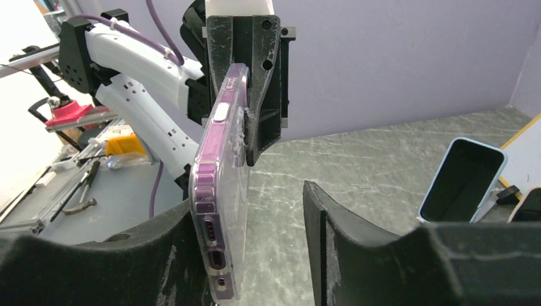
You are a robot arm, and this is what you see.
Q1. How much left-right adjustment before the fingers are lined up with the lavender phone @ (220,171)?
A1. 1.3 cm left.

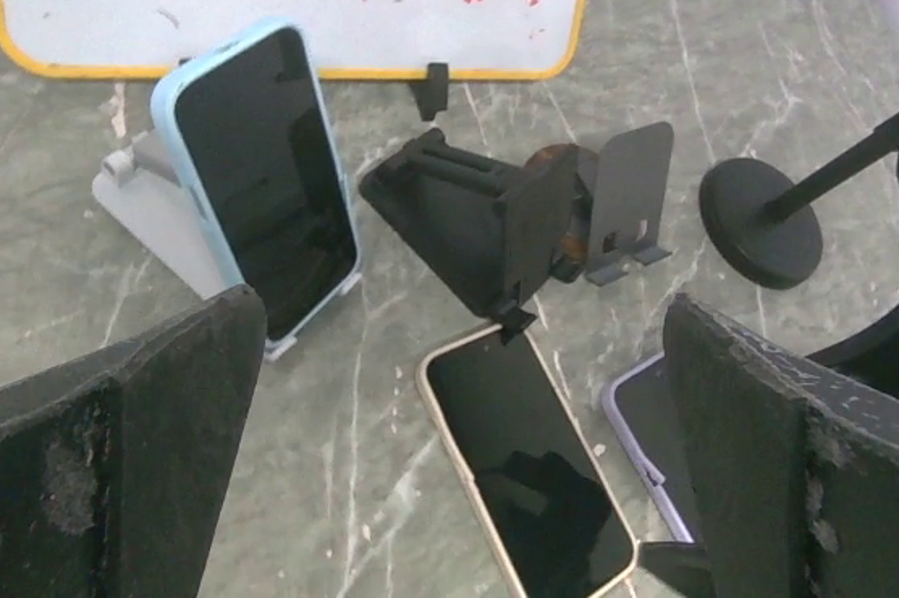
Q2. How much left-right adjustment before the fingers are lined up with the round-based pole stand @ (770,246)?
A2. 21.9 cm right.

